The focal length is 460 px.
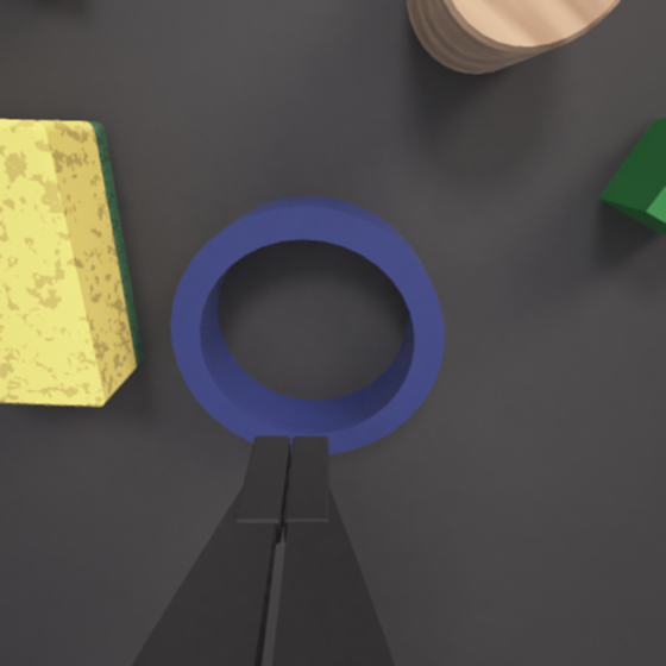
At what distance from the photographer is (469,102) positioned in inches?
5.89

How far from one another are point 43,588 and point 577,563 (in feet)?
0.952

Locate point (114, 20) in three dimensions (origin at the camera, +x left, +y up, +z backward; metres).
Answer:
(0.069, 0.098, -0.144)

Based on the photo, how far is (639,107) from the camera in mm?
148

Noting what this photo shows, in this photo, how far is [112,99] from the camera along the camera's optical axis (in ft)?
0.502

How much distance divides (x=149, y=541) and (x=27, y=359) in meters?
0.131

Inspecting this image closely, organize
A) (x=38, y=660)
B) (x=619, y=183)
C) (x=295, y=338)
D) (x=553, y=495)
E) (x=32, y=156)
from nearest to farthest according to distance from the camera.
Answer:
(x=32, y=156) < (x=619, y=183) < (x=295, y=338) < (x=553, y=495) < (x=38, y=660)

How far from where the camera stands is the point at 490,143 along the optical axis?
154mm

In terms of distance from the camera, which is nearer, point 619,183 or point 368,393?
point 619,183

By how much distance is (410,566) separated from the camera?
0.784 ft

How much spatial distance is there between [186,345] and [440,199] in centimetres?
10.5

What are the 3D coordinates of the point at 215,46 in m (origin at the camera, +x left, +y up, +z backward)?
(0.037, 0.091, -0.146)

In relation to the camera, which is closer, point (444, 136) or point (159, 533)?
point (444, 136)

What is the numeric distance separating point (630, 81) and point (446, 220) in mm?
70

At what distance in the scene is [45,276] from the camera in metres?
0.141

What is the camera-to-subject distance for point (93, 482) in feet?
0.731

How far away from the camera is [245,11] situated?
14.1 cm
